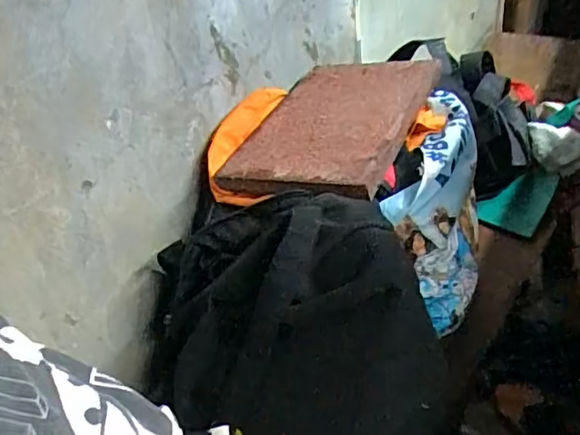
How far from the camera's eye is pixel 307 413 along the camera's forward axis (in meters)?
0.510

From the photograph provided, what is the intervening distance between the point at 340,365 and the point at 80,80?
13.34 inches

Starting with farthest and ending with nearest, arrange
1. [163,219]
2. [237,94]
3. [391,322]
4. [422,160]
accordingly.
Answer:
[237,94] → [163,219] → [422,160] → [391,322]

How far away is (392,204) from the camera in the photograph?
0.576 metres

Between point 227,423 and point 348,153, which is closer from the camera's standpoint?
point 227,423

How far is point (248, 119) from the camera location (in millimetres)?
699

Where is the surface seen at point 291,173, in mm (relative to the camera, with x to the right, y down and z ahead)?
(2, -46, 597)

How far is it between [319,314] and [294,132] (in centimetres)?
24.5

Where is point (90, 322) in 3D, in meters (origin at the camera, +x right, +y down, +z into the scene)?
(-0.196, 0.103, 0.579)

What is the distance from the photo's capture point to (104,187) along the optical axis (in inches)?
22.30

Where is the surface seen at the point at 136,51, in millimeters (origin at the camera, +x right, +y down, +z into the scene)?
(-146, -159, 560)

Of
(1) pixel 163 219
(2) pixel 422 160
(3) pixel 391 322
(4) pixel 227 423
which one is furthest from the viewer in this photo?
(1) pixel 163 219

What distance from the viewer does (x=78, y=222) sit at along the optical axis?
550mm

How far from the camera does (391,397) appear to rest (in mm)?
487

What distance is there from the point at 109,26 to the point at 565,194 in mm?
663

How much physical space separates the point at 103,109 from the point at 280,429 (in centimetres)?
33.6

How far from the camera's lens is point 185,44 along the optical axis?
1.987 ft

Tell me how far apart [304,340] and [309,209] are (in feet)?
0.383

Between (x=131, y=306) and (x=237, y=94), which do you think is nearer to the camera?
(x=131, y=306)

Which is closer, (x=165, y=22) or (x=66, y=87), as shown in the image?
(x=66, y=87)

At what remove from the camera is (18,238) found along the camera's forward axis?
493mm

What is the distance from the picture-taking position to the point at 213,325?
544 mm

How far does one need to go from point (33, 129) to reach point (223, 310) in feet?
0.747
